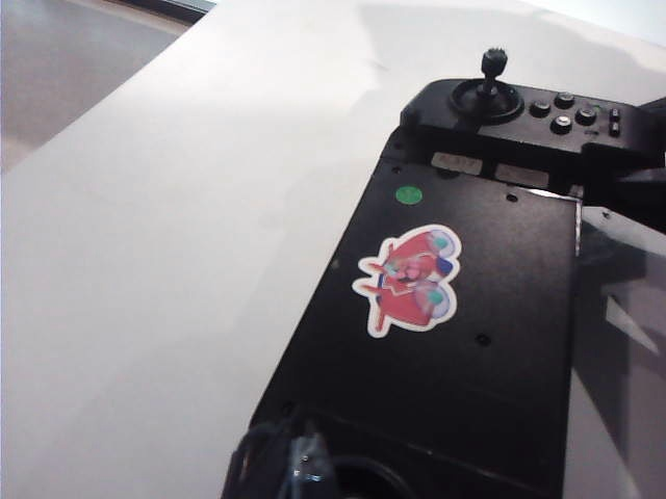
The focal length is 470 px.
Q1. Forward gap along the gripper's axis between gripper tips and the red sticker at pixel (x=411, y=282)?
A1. 6.8 cm

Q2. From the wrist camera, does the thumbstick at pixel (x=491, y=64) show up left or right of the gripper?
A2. right

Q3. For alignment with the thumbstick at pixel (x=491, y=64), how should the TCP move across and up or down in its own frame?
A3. right 6.7 cm, up 5.3 cm

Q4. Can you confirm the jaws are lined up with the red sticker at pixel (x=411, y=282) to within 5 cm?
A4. yes

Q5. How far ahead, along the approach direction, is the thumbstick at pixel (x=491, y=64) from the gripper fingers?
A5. 13.5 cm

